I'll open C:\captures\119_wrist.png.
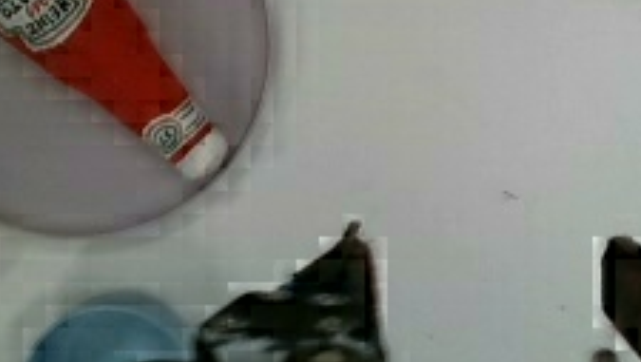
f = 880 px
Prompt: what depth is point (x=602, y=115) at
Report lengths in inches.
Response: 22.8

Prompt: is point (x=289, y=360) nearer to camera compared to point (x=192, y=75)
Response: Yes

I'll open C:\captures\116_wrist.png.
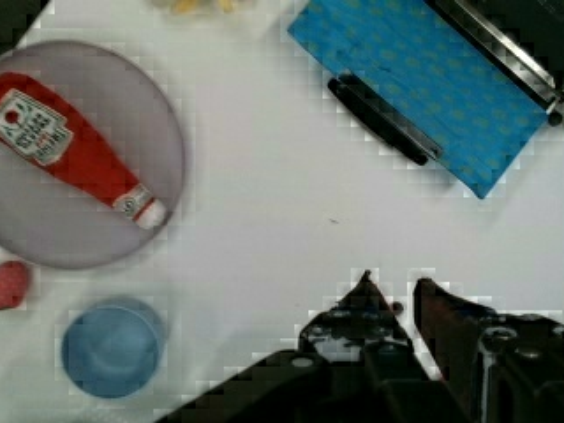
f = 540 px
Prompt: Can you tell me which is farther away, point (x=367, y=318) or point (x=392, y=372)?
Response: point (x=367, y=318)

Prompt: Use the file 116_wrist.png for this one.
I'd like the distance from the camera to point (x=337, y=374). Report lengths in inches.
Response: 4.4

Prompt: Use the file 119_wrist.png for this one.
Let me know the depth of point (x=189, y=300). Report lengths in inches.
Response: 22.9

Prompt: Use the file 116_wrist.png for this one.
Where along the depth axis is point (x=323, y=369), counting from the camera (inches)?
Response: 4.4

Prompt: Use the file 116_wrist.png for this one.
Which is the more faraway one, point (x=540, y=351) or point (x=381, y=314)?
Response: point (x=381, y=314)

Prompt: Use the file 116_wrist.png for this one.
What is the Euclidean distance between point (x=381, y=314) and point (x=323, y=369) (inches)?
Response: 1.4

